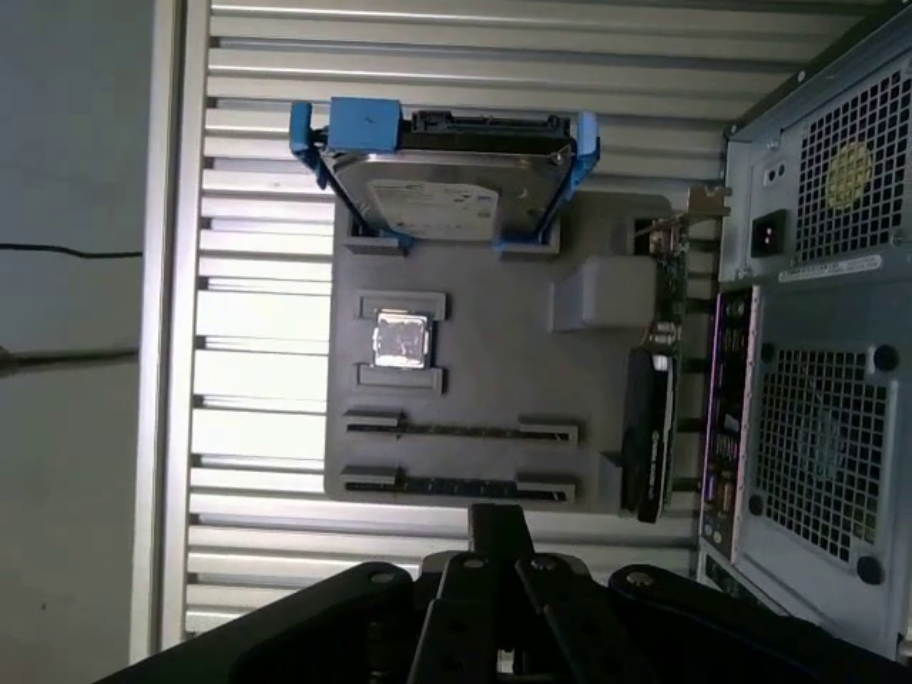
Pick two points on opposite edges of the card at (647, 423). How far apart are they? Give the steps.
Physical size ≈ 9.3 cm
Edge pixels: (639, 519), (655, 345)
Size in the image = √((655 − 639)² + (519 − 345)²) = 175 px
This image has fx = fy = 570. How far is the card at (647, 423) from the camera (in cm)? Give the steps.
Distance = focal length × physical size / size in the image = 570 × 9.3 / 175 = 30.3 cm
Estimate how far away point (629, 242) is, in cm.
32.3
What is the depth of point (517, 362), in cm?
36.1
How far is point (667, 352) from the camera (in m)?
0.294
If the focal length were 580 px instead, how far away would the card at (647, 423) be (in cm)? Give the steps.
Distance = focal length × physical size / size in the image = 580 × 9.3 / 175 = 30.8 cm
